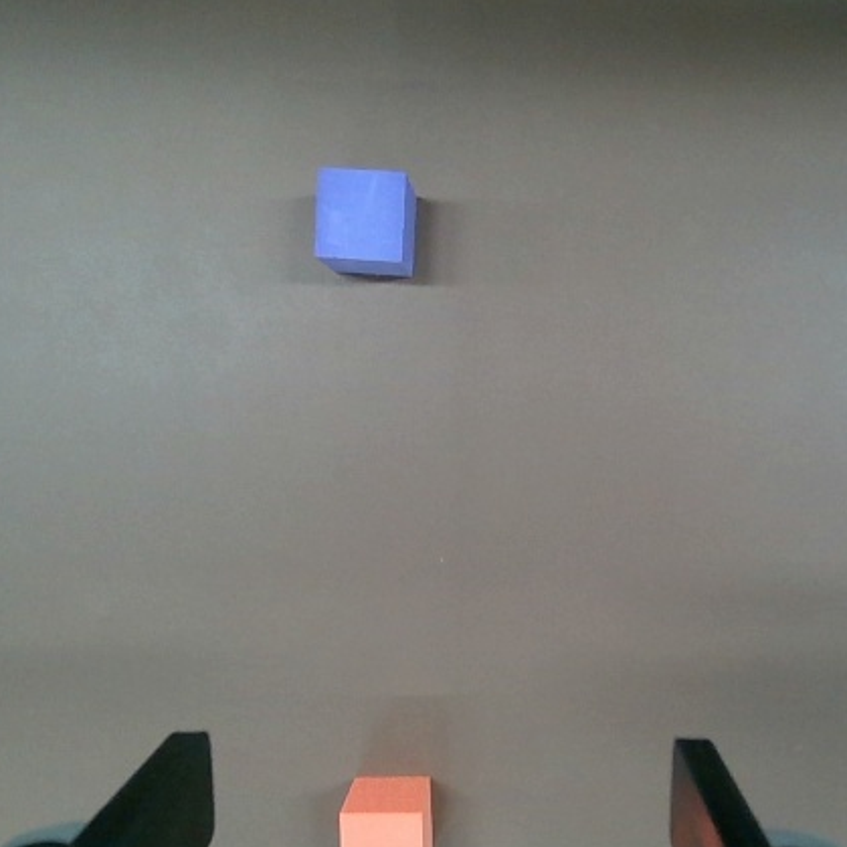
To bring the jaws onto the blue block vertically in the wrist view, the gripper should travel 20cm up.
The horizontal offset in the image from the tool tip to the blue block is 8cm left.
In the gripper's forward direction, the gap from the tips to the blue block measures 39cm.
